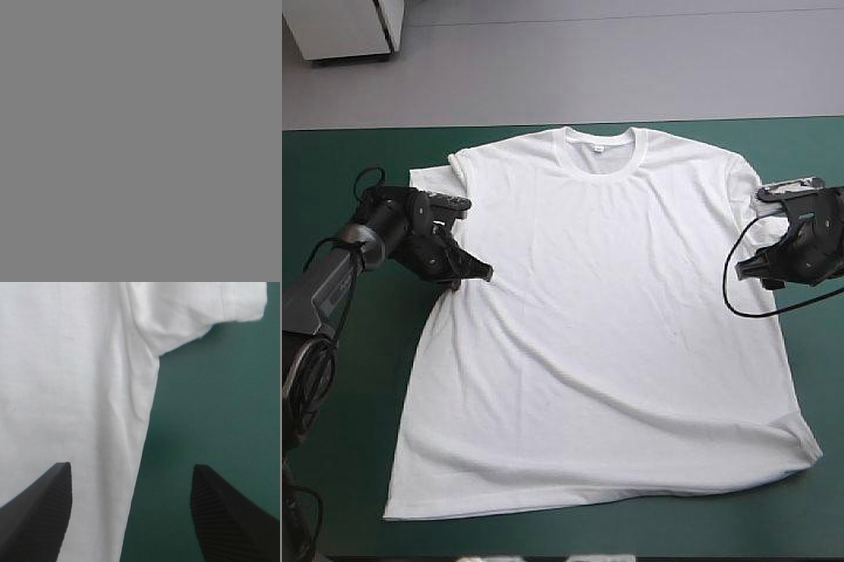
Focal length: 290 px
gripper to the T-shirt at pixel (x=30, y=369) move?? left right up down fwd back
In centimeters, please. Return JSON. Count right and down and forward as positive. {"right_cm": -6.4, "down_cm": -3.1, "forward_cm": 7.8}
